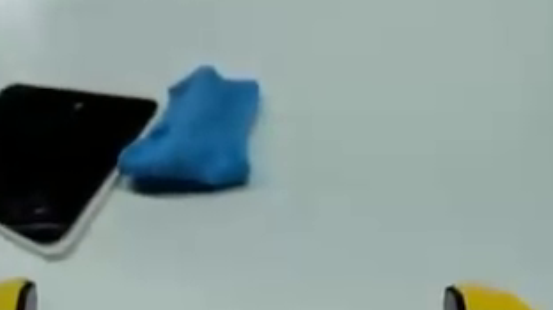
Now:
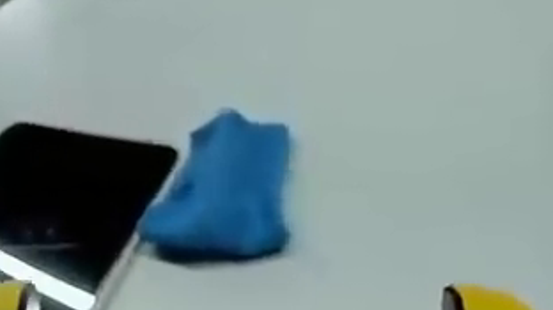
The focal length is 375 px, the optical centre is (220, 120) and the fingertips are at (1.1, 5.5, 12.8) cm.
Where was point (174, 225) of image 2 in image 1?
[148, 160]
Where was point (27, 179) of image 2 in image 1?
[19, 130]
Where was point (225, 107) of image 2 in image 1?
[203, 65]
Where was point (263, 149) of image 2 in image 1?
[234, 100]
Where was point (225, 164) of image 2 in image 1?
[199, 111]
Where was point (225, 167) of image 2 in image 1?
[199, 113]
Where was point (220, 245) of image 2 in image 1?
[189, 176]
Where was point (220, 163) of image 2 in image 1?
[194, 110]
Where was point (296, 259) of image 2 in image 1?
[259, 193]
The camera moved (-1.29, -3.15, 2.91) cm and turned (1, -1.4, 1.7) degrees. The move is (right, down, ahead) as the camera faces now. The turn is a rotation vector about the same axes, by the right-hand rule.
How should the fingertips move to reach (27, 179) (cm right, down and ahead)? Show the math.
Same point in image 1: (19, 130)
Lens distortion: too large to triangulate
Estimated depth: about 30.0 cm
Right of the camera: about -17.3 cm
Down from the camera: about 5.4 cm
From the fingertips = (right, down, depth) - fingertips = (-17.3, 5.4, 30.0) - (1.1, 5.5, 12.8) = (-18.4, -0.1, 17.2) cm
Would the fingertips close on that exact spot? no
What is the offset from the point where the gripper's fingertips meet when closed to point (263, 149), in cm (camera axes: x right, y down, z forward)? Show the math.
Same point in image 1: (234, 100)
Lens distortion: small
Without the rotation = (234, 100) rotated by (-1, 1.4, -1.7) degrees = (243, 106)
Shift in y = 106 - 149 = -43 px
Pixels from centre = 106 - 120 = -14 px
Depth = (focal length * move down - pixels from centre * move ahead) / shift = (375 * (-3.15) - (-14) * 2.91) / (-43) = (-1181.25 - (-40.74)) / (-43) = -1140.51 / (-43) = 26.5 cm
Right of the camera = (x - centre x) * depth / focal length = (263 - 220) * 26.5 / 375 = 3.0 cm
Down from the camera = (y - centre y) * depth / focal length = (149 - 120) * 26.5 / 375 = 2.0 cm
From the fingertips = (right, down, depth) - fingertips = (3.0, 2.0, 26.5) - (1.1, 5.5, 12.8) = (1.9, -3.5, 13.7) cm
Would the fingertips close on that exact spot? no
